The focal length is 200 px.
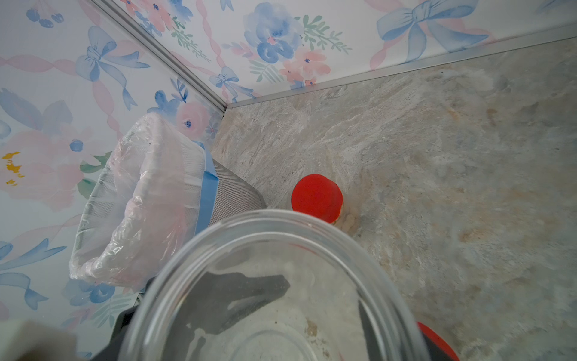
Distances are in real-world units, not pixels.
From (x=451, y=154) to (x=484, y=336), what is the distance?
22.3 cm

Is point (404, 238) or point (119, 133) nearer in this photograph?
point (404, 238)

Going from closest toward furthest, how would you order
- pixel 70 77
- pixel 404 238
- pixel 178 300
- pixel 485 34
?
pixel 178 300, pixel 404 238, pixel 485 34, pixel 70 77

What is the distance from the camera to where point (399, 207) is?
33.0cm

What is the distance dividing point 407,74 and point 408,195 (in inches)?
9.35

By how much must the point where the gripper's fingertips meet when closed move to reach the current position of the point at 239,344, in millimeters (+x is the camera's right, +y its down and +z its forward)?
(-18, 22, 1)

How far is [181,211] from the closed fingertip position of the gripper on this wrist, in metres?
0.244

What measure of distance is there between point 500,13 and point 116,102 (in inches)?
34.62

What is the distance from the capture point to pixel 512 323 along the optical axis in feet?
0.738

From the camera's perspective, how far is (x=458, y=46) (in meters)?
0.374

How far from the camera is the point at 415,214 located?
1.030 feet

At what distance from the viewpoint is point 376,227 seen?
33.9cm

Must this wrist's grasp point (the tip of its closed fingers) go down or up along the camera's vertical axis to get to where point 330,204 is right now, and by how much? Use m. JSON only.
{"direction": "up", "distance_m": 0.022}

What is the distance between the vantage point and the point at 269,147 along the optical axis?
578 millimetres

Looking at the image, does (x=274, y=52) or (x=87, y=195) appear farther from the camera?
(x=87, y=195)

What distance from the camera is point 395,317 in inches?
2.40

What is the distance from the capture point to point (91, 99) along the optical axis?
22.17 inches

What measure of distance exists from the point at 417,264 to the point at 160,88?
0.829 meters

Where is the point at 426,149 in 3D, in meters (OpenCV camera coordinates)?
(0.253, -0.049, 0.337)

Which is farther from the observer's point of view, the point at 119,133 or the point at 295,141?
the point at 119,133

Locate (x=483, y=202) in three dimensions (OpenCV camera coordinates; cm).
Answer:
(28.2, 2.8, 27.2)

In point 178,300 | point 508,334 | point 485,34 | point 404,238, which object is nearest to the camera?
point 178,300

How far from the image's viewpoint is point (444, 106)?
34.4 cm

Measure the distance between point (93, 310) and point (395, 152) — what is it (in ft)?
2.965

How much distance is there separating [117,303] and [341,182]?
783 millimetres

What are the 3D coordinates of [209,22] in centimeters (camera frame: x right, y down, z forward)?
(-17.3, -38.3, 52.4)

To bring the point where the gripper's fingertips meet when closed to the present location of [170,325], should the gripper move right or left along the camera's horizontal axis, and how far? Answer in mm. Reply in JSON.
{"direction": "left", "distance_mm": 38}
